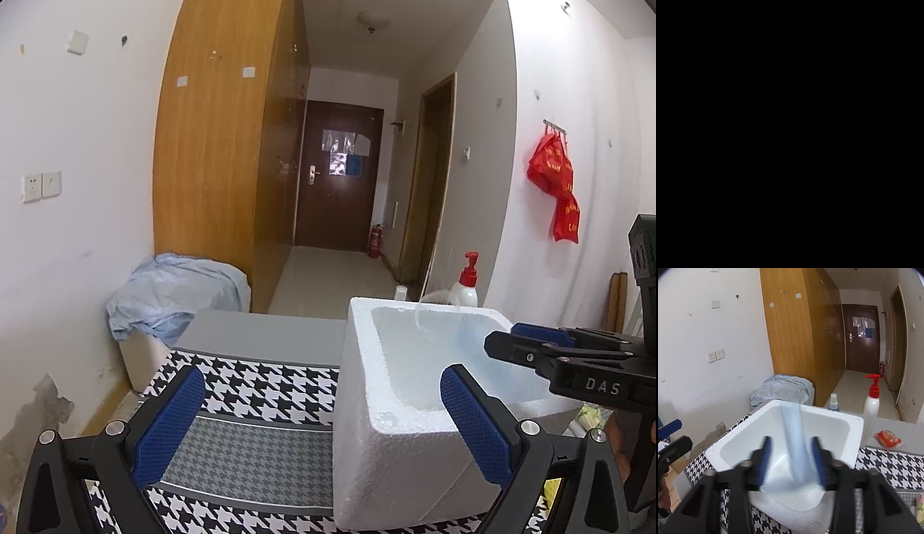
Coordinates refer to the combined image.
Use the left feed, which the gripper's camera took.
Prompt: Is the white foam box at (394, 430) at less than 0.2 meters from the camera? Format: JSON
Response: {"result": true}

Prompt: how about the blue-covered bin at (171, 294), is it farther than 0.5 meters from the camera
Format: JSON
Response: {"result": true}

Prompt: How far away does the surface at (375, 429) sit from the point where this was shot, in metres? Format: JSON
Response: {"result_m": 0.13}

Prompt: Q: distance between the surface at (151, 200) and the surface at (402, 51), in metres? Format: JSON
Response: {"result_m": 2.84}

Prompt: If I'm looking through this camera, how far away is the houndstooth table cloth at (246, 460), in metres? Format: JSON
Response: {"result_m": 0.24}

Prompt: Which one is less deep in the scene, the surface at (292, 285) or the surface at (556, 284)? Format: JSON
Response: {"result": "surface at (556, 284)"}

